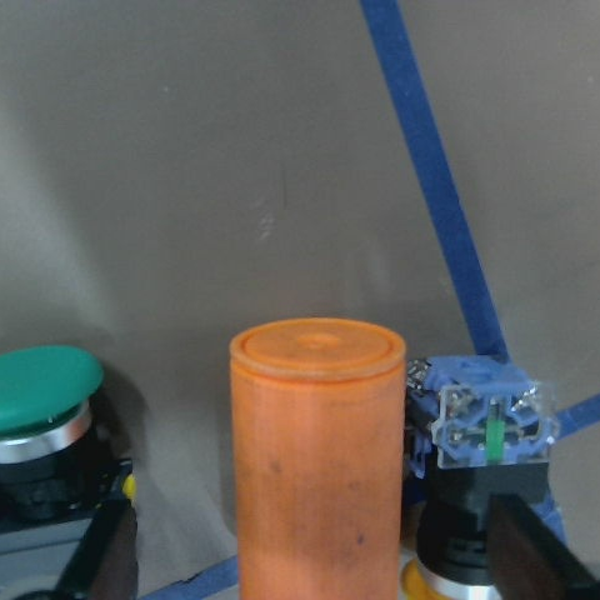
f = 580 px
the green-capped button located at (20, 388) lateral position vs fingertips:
0.07 m to the left
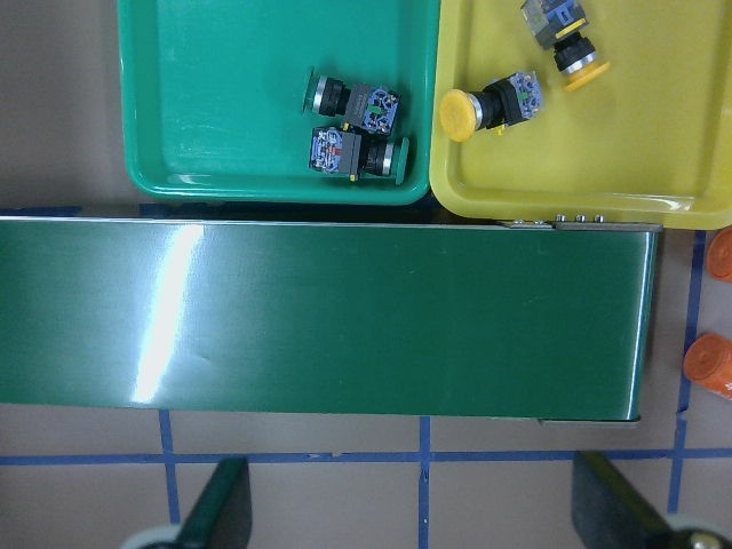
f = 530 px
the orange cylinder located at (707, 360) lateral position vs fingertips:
0.28 m to the right
